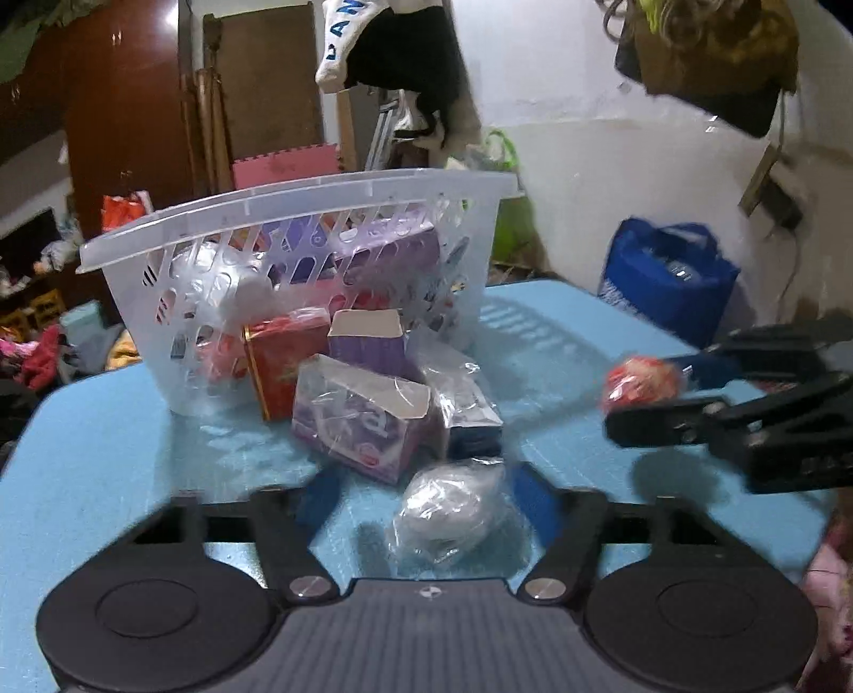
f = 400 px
> Is the measured width of the purple box at 362,417 above 0.09 m? (Y/N)
N
> To sit in the horizontal centre of the image, should the red box at 282,343 move right or left?
right
> Imagine sliding the purple box at 362,417 to where the red box at 282,343 is: how far left/right, up/down and forward/back does it go, by the camera's axes? Answer in metres. No need to be exact.
left by 0.05 m / up by 0.04 m / forward by 0.03 m
